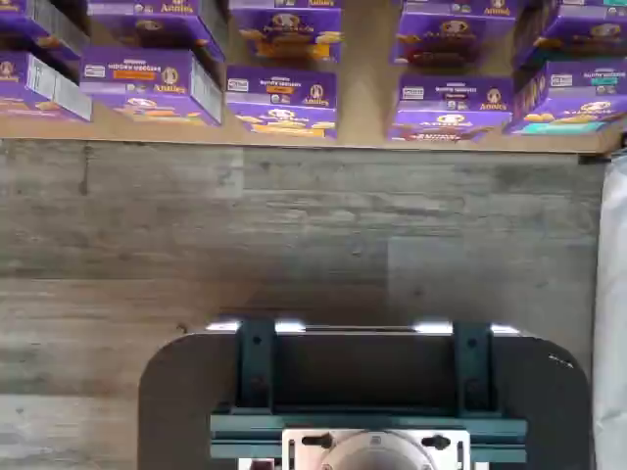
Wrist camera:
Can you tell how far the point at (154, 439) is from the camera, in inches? Roughly 27.3 inches
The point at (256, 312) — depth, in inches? Roughly 40.2 inches
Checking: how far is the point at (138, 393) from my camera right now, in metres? Roughly 0.696 metres
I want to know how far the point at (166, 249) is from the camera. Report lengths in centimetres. Roughly 102.7 centimetres
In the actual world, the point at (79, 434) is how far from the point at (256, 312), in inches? Roughly 14.7 inches
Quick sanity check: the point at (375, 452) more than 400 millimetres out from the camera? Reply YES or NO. YES
